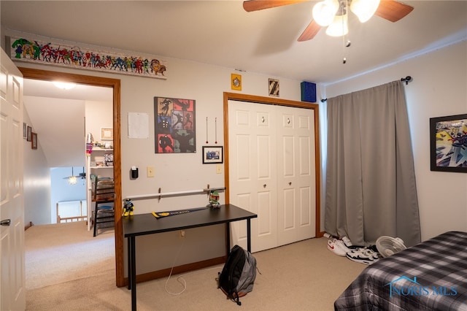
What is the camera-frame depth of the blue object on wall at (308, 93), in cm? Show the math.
Opposite edges: (308, 81), (308, 102)
Real size across the view ≈ 31.8 cm
Size in pixels = 102 - 81 = 21 px
Focal length ≈ 230 px
Distance = focal length × real size / size in pixels = 230 × 31.8 / 21 = 348.3 cm
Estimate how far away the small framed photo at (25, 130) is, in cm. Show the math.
Opposite edges: (25, 122), (24, 139)
Real size across the view ≈ 31.5 cm
Size in pixels = √((25 - 24)² + (139 - 122)²) = 17 px
Distance = focal length × real size / size in pixels = 230 × 31.5 / 17 = 426.2 cm
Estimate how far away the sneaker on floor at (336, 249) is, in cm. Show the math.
Opposite edges: (327, 248), (346, 248)
Real size across the view ≈ 25.2 cm
Size in pixels = 346 - 327 = 19 px
Distance = focal length × real size / size in pixels = 230 × 25.2 / 19 = 305.1 cm
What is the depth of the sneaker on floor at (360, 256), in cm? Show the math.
Opposite edges: (347, 252), (378, 260)
Real size across the view ≈ 39.9 cm
Size in pixels = √((378 - 347)² + (260 - 252)²) = 32 px
Distance = focal length × real size / size in pixels = 230 × 39.9 / 32 = 286.8 cm
